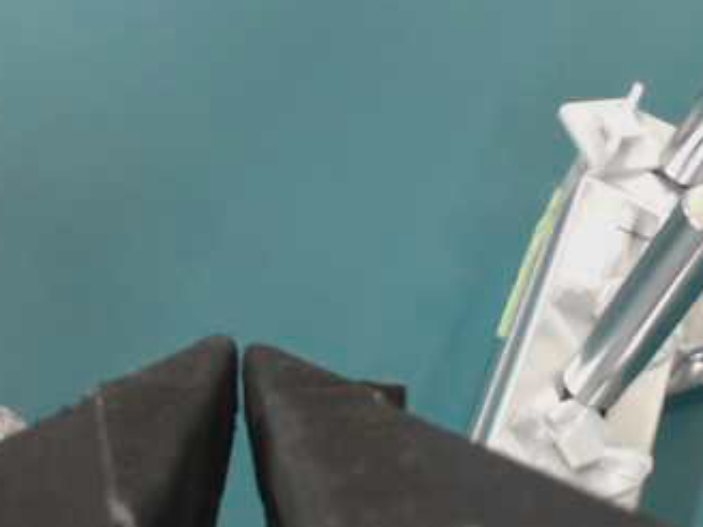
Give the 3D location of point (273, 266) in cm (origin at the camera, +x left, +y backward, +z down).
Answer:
(1.7, -30.7, 0.1)

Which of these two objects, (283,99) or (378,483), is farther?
(283,99)

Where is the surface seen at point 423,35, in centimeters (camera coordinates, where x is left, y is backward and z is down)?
(-1.9, -37.8, -6.1)

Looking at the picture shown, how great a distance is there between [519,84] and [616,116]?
6.6 centimetres

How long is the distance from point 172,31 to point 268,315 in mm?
93

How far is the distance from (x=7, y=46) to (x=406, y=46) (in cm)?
10.5

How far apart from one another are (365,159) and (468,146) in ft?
0.095

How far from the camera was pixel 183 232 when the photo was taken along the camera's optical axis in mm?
306

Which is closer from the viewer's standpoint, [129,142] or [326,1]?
[129,142]

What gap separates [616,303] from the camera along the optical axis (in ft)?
0.804

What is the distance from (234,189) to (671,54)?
0.487 ft

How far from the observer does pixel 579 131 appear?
0.308 meters

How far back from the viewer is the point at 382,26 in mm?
376

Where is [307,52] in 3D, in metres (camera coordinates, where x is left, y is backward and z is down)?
(0.011, -0.360, -0.054)

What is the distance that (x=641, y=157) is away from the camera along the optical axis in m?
0.307

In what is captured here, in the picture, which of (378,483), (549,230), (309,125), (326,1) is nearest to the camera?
(378,483)

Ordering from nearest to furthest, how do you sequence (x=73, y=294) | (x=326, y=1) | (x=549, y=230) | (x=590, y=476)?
(x=590, y=476) < (x=73, y=294) < (x=549, y=230) < (x=326, y=1)

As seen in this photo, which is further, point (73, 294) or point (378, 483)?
point (73, 294)

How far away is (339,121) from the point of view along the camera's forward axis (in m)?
0.345

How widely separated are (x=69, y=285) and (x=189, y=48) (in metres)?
0.087

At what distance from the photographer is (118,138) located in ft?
1.053

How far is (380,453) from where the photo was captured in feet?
0.292

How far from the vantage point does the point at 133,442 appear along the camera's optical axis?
0.090 m
